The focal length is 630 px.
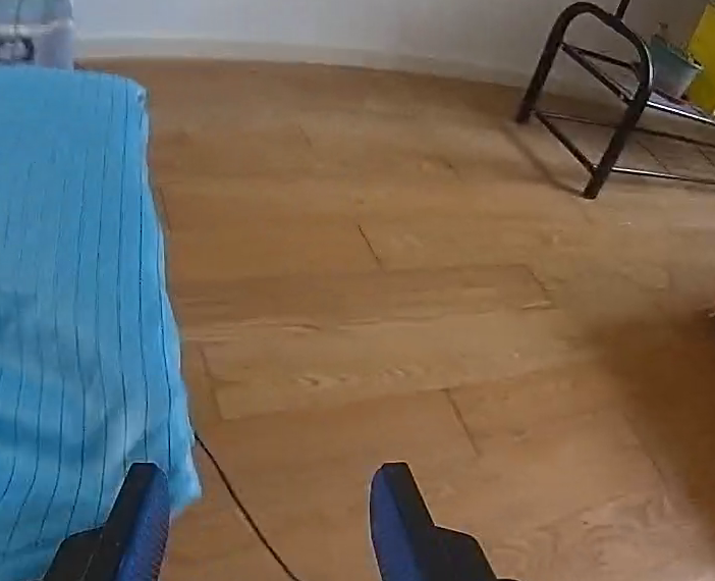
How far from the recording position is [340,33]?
1.33 metres

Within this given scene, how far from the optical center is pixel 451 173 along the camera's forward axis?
115.7 centimetres

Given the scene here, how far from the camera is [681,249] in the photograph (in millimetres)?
1266

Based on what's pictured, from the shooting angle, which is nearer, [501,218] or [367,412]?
[367,412]

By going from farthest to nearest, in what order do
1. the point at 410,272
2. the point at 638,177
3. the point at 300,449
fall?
the point at 638,177, the point at 410,272, the point at 300,449

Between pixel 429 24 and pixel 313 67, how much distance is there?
1.046ft

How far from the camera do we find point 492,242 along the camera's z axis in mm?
1041

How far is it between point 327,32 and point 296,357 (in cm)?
87.6

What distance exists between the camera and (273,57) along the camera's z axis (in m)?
1.31

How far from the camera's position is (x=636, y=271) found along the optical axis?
1.12m

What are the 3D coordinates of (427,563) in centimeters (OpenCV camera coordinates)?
(1.1, 3.9, 8.4)

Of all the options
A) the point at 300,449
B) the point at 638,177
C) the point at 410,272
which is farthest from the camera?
the point at 638,177

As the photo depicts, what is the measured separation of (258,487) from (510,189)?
814 millimetres

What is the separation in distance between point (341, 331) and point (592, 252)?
0.58 m

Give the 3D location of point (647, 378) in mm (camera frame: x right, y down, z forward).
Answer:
(462, 131, 913)

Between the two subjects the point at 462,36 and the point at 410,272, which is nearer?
the point at 410,272

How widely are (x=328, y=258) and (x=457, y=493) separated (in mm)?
379

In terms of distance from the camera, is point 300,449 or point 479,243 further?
point 479,243

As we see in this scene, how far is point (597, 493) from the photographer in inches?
28.57

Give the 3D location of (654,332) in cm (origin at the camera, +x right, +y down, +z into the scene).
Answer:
(51.9, 6.6, 100.6)

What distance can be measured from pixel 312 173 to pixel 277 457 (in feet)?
1.77

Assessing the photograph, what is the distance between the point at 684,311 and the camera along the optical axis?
108.6 centimetres

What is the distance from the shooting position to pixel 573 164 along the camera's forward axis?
137.1 cm
